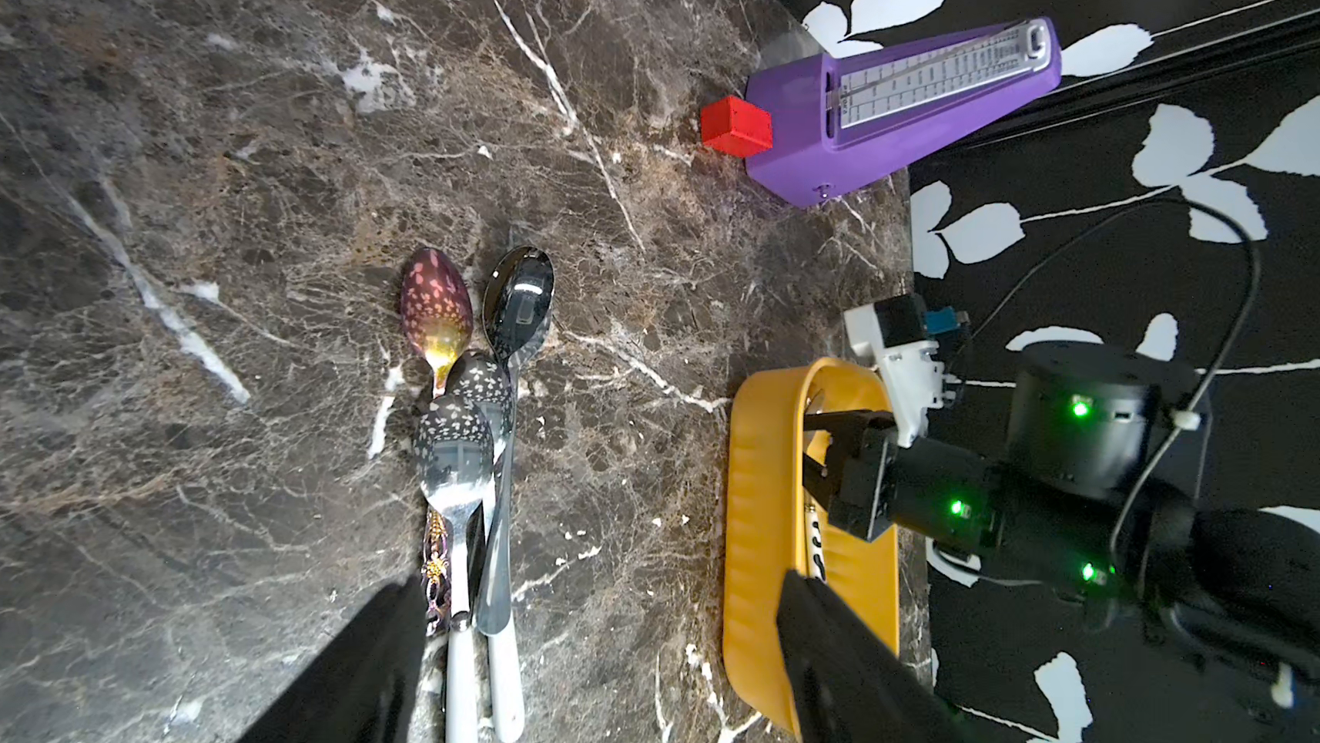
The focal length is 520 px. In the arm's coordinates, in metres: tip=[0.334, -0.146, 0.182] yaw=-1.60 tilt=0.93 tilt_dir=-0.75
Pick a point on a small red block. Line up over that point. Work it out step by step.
Small red block: at (737, 126)
Going straight down, the gripper lands at: (330, 490)
Error right in the picture ~ 0.259 m
Error up in the picture ~ 0.229 m
Picture right, in the arm's axes = (cos(yaw), sin(yaw)) = (cos(-1.60), sin(-1.60)) = (-0.029, -1.000)
Picture up, in the arm's axes = (-sin(yaw), cos(yaw)) = (1.000, -0.029)
Move = error right * picture right + error up * picture up = 0.259 * (-0.029, -1.000) + 0.229 * (1.000, -0.029) = (0.221, -0.266) m
Target = tip + move = (0.334, -0.146) + (0.221, -0.266) = (0.555, -0.412) m
Distance to move = sqrt(0.221**2 + (-0.266)**2) = 0.346 m
Lined up already (within 0.02 m)? 0.346 >= 0.02, so no
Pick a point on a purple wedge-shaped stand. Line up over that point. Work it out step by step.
Purple wedge-shaped stand: at (899, 107)
Going straight down, the gripper lands at: (330, 490)
Error right in the picture ~ 0.339 m
Error up in the picture ~ 0.236 m
Picture right, in the arm's axes = (cos(yaw), sin(yaw)) = (cos(-1.60), sin(-1.60)) = (-0.029, -1.000)
Picture up, in the arm's axes = (-sin(yaw), cos(yaw)) = (1.000, -0.029)
Move = error right * picture right + error up * picture up = 0.339 * (-0.029, -1.000) + 0.236 * (1.000, -0.029) = (0.226, -0.346) m
Target = tip + move = (0.334, -0.146) + (0.226, -0.346) = (0.560, -0.492) m
Distance to move = sqrt(0.226**2 + (-0.346)**2) = 0.413 m
Lined up already (within 0.02 m)? 0.413 >= 0.02, so no
